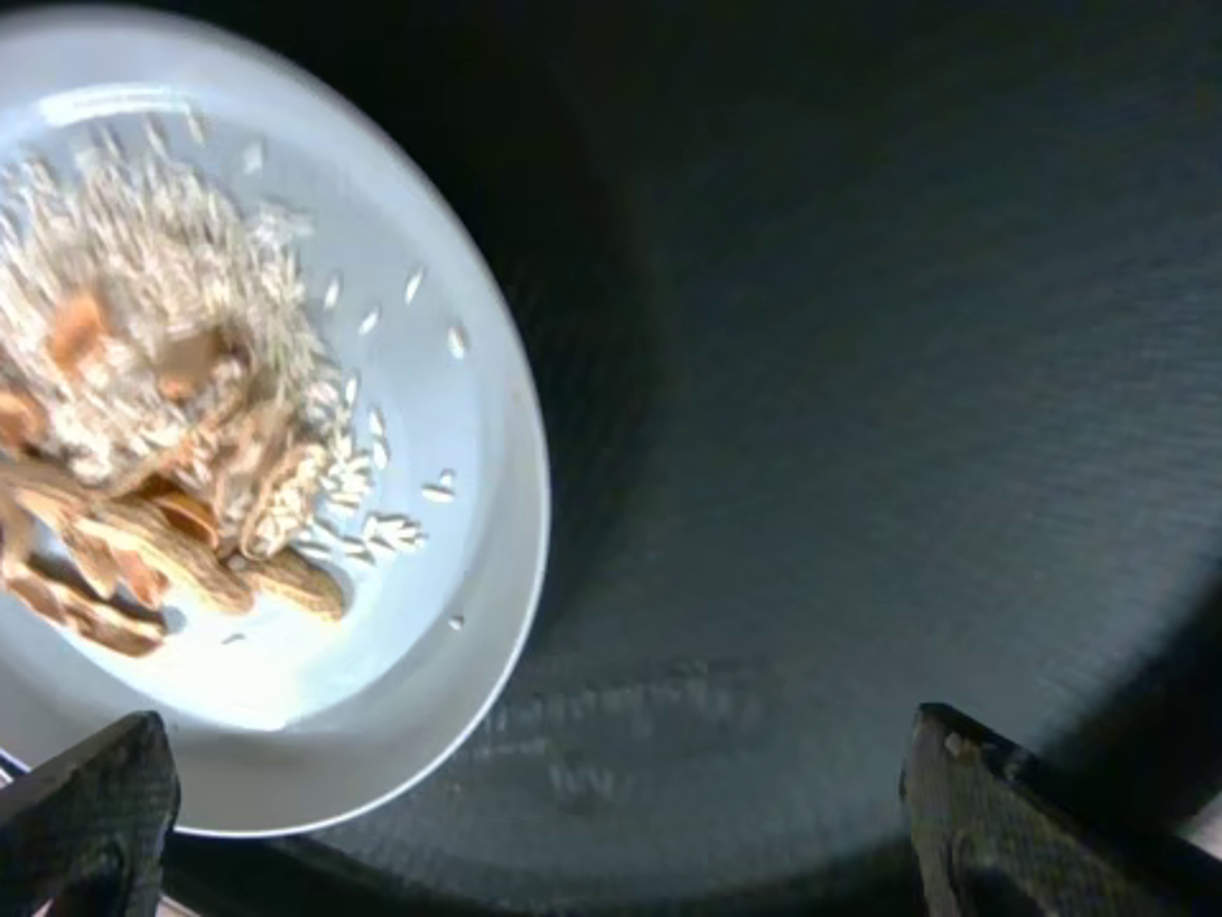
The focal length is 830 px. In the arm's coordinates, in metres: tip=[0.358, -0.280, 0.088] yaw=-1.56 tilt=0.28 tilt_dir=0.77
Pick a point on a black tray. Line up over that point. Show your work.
Black tray: pixel (920, 245)
Where the gripper would land: (628, 513)
Error right in the image ≈ 0.054 m
Error up in the image ≈ 0.057 m
Image right, in the arm's axes = (cos(yaw), sin(yaw)) = (cos(-1.56), sin(-1.56)) = (0.011, -1.000)
Image up, in the arm's axes = (-sin(yaw), cos(yaw)) = (1.000, 0.011)
Move = error right × image right + error up × image up = 0.054 × (0.011, -1.000) + 0.057 × (1.000, 0.011) = (0.058, -0.053) m
Target = tip + move = (0.358, -0.280) + (0.058, -0.053) = (0.416, -0.333) m
Distance to move = √(0.058² + (-0.053)²) = 0.079 m
Lined up already (within 0.02 m)? 0.079 ≥ 0.02, so no
